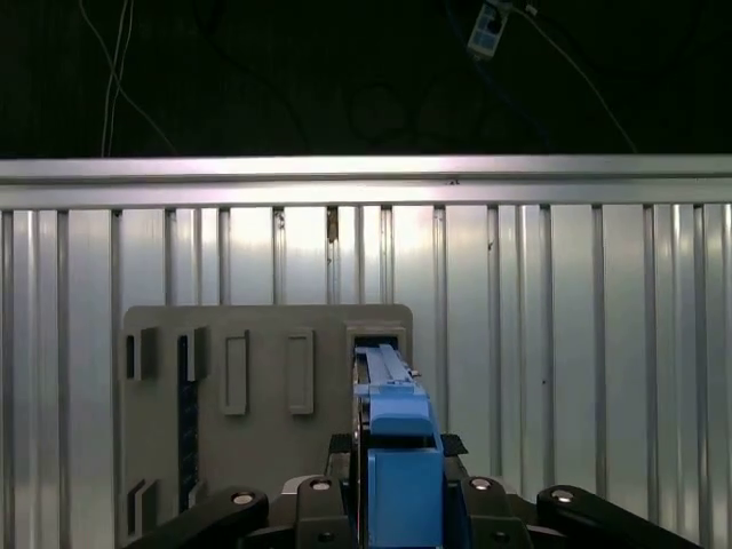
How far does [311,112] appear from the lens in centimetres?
116.2

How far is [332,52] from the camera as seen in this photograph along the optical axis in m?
1.164

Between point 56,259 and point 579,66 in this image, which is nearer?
point 56,259

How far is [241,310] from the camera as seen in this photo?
1.070ft

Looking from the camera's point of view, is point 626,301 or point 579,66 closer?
point 626,301

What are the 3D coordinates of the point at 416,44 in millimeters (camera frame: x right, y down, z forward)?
(139, -610, 1167)

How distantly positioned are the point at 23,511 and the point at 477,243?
38.9 cm

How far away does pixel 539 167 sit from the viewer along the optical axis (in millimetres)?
338

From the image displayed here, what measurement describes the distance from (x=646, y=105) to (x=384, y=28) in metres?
0.721

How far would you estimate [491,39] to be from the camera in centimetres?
117.4

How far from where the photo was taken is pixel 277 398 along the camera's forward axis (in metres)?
0.324

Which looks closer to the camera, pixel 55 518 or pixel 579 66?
pixel 55 518

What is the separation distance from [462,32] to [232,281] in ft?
3.651

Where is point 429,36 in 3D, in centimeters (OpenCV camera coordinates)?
(17.2, -63.1, 116.8)

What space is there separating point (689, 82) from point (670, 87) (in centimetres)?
5.1

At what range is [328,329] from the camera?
0.326m

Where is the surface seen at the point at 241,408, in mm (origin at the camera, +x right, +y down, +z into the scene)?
(-85, 90, 316)

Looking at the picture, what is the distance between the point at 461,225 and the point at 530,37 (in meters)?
1.091

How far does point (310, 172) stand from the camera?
336 millimetres

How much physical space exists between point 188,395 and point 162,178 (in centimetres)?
15.8

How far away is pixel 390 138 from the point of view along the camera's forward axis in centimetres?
116.5
